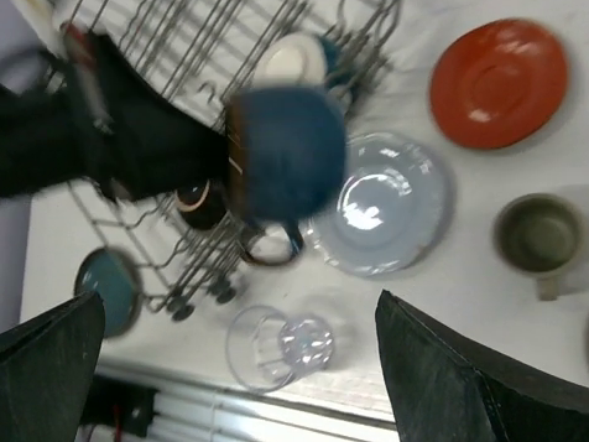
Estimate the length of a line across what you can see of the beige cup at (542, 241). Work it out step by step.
Actual size ≈ 6.3 cm
Edge pixels: (514, 268), (576, 209)
Apparent size = √((576 − 514)² + (268 − 209)²) = 86 px
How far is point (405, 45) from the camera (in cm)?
50.7
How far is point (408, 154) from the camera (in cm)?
48.5
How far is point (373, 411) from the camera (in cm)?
48.8
